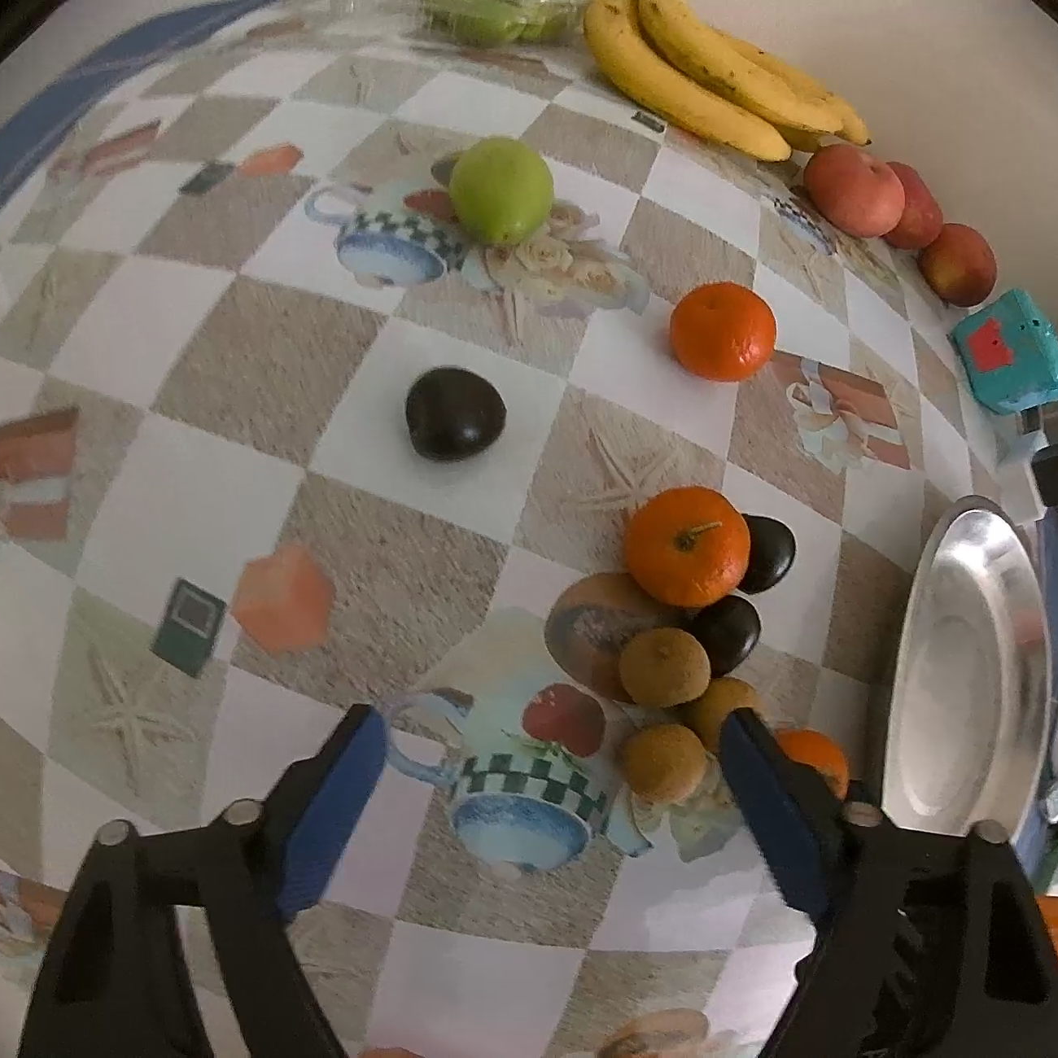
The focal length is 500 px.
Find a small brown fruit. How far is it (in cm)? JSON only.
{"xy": [663, 666], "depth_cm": 13.6}
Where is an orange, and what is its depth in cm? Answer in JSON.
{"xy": [723, 328], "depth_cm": 15.0}
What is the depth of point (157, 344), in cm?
12.3
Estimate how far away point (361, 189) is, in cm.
15.2
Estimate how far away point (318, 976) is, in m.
0.110
